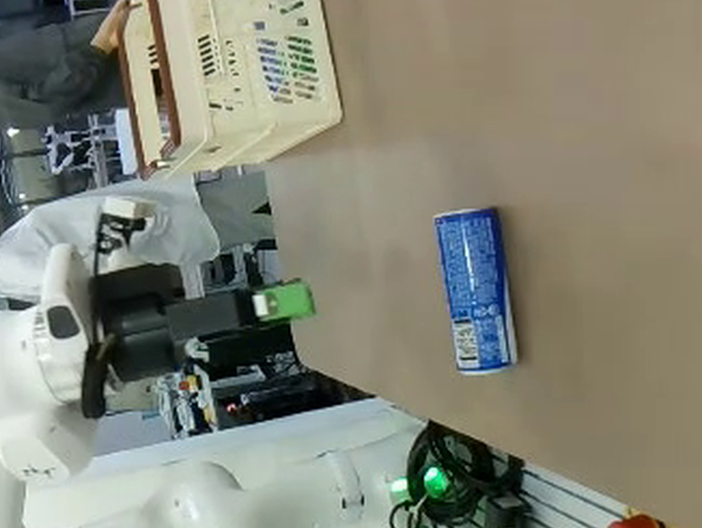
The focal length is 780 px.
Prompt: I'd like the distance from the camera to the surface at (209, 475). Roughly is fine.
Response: Roughly 104 cm.

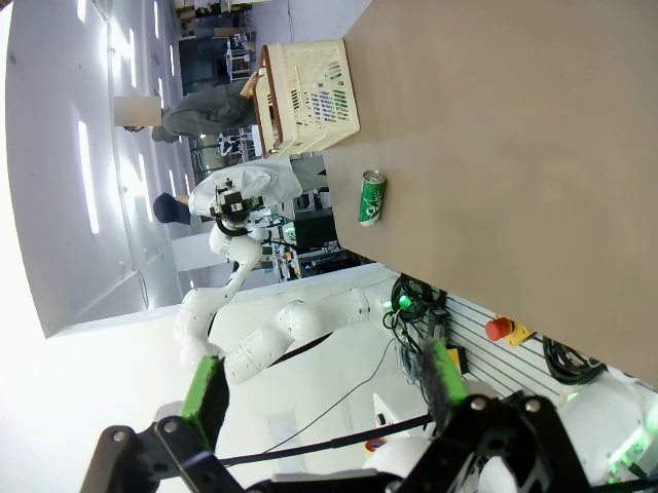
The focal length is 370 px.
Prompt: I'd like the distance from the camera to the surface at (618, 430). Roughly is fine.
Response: Roughly 35 cm.

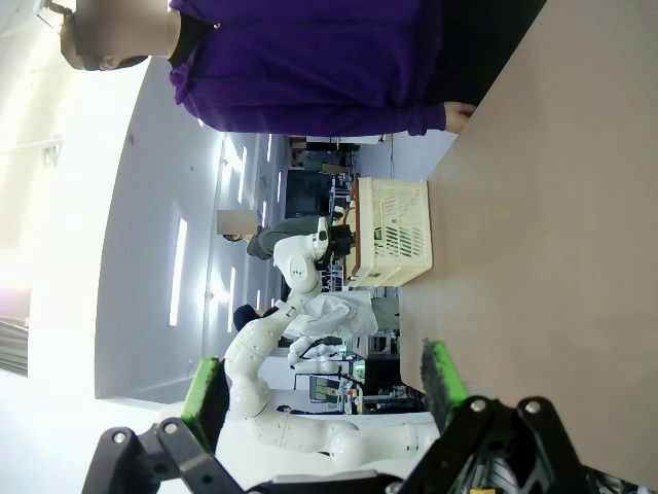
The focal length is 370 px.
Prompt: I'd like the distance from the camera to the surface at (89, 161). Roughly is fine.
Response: Roughly 212 cm.

